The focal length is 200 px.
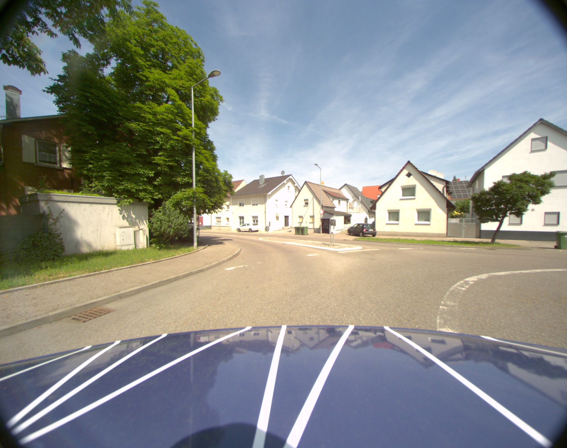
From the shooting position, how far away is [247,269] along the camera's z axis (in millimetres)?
7335

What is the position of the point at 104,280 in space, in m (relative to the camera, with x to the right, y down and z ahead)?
(-4.92, 1.47, 5.43)

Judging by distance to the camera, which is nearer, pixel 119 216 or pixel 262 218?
pixel 119 216

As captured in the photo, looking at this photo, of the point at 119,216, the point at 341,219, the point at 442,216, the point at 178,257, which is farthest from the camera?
the point at 341,219

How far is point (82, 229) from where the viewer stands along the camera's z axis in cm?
818

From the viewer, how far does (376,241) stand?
1642cm

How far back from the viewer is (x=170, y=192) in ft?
34.2

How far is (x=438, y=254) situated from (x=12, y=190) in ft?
79.0

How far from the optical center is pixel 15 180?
451 inches

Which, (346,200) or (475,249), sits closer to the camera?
(475,249)

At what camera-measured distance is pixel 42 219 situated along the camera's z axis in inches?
285

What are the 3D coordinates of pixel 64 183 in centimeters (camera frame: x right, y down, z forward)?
(-1439, -277, 1300)

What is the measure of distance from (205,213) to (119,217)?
3.92 meters

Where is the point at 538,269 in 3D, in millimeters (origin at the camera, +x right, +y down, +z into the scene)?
(9385, 1585, 7356)

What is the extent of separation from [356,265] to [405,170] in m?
17.0

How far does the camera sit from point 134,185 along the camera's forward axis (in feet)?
31.0

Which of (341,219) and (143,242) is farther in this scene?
(341,219)

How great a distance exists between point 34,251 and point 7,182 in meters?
9.91

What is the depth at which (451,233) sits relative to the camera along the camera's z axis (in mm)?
18476

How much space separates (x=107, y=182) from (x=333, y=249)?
1175 cm

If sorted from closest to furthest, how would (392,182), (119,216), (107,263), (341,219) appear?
1. (107,263)
2. (119,216)
3. (392,182)
4. (341,219)

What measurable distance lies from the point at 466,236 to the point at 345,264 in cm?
1695

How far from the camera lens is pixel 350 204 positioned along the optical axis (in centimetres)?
3408
